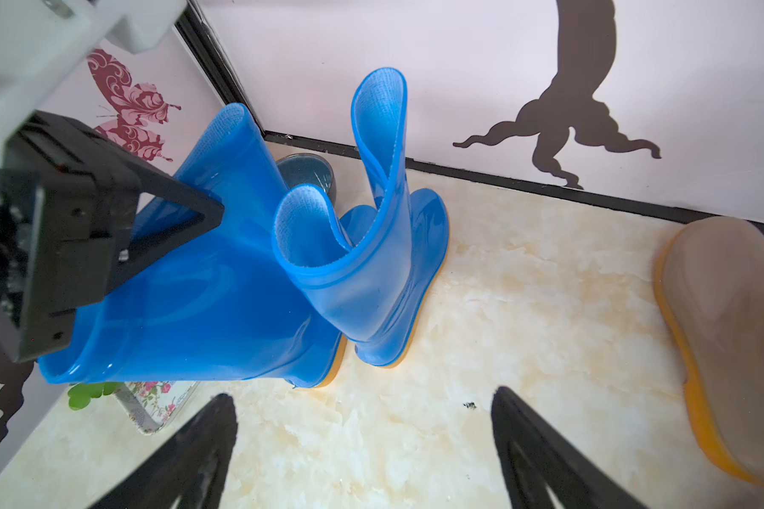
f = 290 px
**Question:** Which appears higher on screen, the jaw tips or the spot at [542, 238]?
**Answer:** the spot at [542, 238]

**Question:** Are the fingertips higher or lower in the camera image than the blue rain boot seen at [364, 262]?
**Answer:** lower

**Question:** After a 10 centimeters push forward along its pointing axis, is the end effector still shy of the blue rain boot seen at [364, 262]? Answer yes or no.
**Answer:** no

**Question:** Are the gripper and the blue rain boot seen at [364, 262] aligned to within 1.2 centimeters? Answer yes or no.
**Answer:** no

